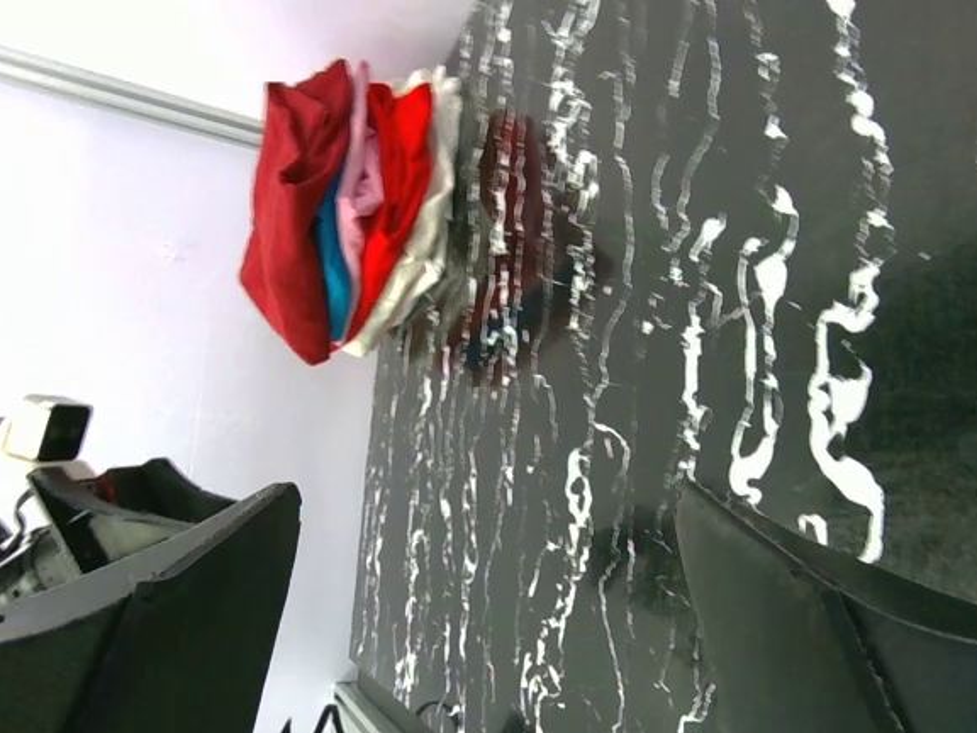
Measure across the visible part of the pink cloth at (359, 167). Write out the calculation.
Actual size ~ 23.6 cm
Edges: (359, 63), (359, 297)
Size in pixels = 297 - 63 = 234 px
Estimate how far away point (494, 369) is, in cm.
50.5
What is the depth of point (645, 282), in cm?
33.5
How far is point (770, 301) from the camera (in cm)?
25.4
